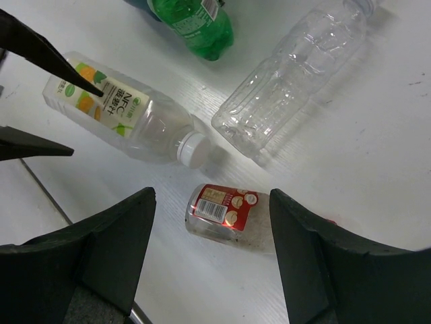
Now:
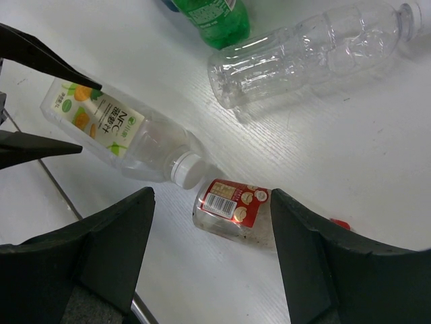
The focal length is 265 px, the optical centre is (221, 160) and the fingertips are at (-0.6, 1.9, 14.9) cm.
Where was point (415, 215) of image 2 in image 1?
[399, 213]
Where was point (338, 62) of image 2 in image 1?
[320, 65]
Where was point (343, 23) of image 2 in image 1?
[318, 26]
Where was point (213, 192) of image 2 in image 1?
[204, 197]
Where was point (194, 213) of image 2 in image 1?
[187, 219]
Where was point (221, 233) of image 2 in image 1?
[214, 237]
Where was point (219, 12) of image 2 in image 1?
[201, 23]
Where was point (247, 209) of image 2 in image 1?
[238, 213]
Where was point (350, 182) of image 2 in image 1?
[337, 182]
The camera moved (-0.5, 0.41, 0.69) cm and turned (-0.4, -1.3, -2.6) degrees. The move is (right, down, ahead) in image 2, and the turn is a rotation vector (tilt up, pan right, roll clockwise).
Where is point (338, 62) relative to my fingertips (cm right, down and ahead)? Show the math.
In image 1: (320, 65)
Lens distortion: small
With the camera's turn undone = (320, 65) rotated by (0.4, 1.3, 2.6) degrees = (331, 67)
Parallax in x = 331 - 338 = -7 px, too small to triangulate
Depth ~ 27.8 cm
Right of the camera = (x - centre x) * depth / focal length = (338 - 221) * 27.8 / 265 = 12.3 cm
Down from the camera = (y - centre y) * depth / focal length = (62 - 160) * 27.8 / 265 = -10.3 cm
Offset = (right, down, depth) - fingertips = (12.3, -10.3, 27.8) - (-0.6, 1.9, 14.9) = (12.9, -12.2, 12.9) cm
Would closing now pinch that exact spot? no
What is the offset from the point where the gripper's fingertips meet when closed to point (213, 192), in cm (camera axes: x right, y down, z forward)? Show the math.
In image 1: (204, 197)
Lens distortion: small
With the camera's turn undone = (204, 197) rotated by (0.4, 1.3, 2.6) degrees = (208, 194)
Parallax in x = 208 - 213 = -5 px, too small to triangulate
Depth ~ 26.6 cm
Right of the camera = (x - centre x) * depth / focal length = (213 - 221) * 26.6 / 265 = -0.8 cm
Down from the camera = (y - centre y) * depth / focal length = (192 - 160) * 26.6 / 265 = 3.2 cm
Offset = (right, down, depth) - fingertips = (-0.8, 3.2, 26.6) - (-0.6, 1.9, 14.9) = (-0.2, 1.3, 11.7) cm
Would closing now pinch that exact spot? no
